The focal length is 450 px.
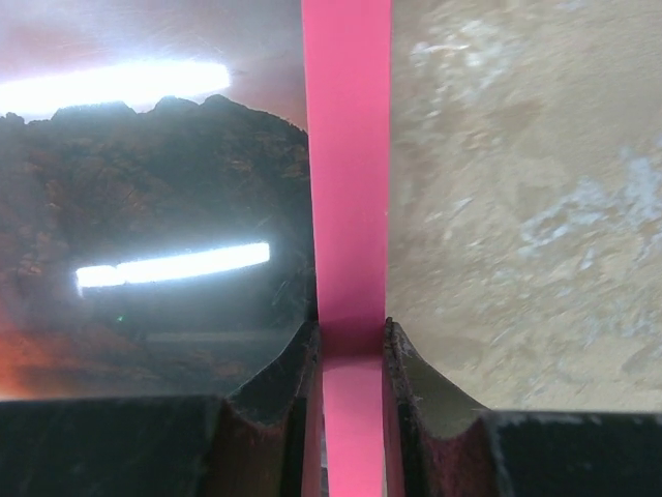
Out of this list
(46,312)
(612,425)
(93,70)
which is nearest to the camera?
(612,425)

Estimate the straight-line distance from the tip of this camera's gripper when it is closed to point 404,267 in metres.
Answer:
0.03

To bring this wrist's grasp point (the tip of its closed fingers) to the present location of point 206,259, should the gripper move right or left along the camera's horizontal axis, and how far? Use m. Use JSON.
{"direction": "left", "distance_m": 0.049}

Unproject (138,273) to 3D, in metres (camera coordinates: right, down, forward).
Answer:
(-0.065, 0.009, 0.155)

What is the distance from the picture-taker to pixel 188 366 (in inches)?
6.84

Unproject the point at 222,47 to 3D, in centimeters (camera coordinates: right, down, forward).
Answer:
(-2.9, -5.5, 12.4)

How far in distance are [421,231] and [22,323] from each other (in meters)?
0.14

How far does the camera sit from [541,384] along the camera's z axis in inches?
7.21

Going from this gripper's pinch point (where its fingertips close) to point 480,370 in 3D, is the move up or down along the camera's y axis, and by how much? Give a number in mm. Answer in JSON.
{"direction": "down", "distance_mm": 22}

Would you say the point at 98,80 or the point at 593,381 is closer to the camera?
the point at 98,80

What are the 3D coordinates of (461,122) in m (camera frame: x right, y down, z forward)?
(0.041, -0.039, 0.137)

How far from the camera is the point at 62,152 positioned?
0.456ft

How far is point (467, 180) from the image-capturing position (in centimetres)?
14.5

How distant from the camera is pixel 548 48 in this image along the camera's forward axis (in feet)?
0.42

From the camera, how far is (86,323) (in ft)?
0.54

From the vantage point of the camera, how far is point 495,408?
0.608ft

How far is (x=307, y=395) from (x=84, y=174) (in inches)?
4.02

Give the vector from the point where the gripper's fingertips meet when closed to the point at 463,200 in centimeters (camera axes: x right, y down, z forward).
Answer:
(3.6, -4.4, 0.1)

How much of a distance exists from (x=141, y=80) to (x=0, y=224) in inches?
2.74

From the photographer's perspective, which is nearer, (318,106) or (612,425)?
(612,425)

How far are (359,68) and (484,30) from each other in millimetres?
51

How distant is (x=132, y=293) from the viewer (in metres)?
0.16

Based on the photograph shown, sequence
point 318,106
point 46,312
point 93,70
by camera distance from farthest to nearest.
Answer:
point 46,312 → point 93,70 → point 318,106

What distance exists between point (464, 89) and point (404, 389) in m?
0.09

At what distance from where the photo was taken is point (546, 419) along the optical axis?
32 mm

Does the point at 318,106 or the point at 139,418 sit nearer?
the point at 139,418
